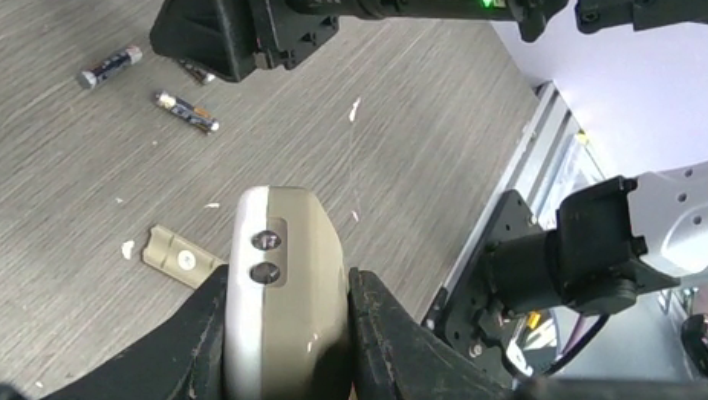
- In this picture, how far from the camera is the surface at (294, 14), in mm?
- About 305 mm.
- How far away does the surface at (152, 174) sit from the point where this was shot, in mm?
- About 373 mm.
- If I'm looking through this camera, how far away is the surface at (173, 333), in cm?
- About 9.8 cm.
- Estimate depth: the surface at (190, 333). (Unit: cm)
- About 9.8 cm.
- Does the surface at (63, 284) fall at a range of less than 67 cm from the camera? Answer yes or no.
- Yes.
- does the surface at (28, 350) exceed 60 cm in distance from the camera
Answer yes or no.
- No.
